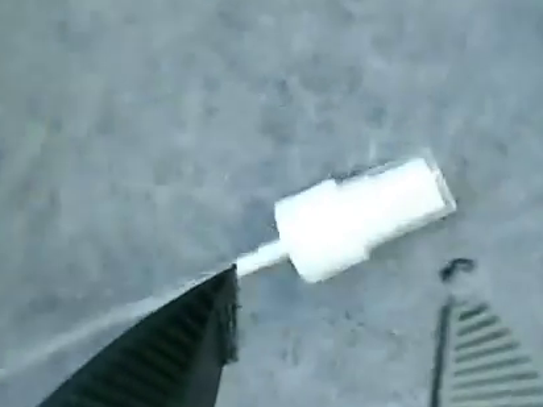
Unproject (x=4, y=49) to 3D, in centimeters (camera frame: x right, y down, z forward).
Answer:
(-7.0, -4.0, 15.5)

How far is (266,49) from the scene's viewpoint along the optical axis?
148mm

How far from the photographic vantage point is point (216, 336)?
0.116 m

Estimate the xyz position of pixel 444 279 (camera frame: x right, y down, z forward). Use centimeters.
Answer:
(4.8, 2.1, 16.7)

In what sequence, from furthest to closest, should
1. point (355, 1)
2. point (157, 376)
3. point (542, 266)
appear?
point (542, 266) → point (355, 1) → point (157, 376)

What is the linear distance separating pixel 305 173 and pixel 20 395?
0.128m

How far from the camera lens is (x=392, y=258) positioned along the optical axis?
16.7cm

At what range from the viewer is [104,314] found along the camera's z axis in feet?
0.608

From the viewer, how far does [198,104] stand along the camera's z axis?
0.155 meters

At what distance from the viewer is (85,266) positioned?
0.587 ft

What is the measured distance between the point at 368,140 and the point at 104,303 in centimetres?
9.5

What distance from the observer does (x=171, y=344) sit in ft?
0.346

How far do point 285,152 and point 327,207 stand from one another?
1.8 centimetres

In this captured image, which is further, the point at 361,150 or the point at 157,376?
the point at 361,150

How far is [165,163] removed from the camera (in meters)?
0.163

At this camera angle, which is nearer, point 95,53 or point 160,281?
point 95,53

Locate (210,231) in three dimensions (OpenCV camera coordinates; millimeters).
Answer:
(-18, 8, 169)

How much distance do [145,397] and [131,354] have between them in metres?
0.010

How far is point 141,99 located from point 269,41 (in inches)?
1.46

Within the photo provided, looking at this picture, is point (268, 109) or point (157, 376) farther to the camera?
point (268, 109)

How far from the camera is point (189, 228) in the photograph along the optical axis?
170mm

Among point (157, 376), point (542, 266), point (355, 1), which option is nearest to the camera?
point (157, 376)

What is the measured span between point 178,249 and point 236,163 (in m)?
0.032
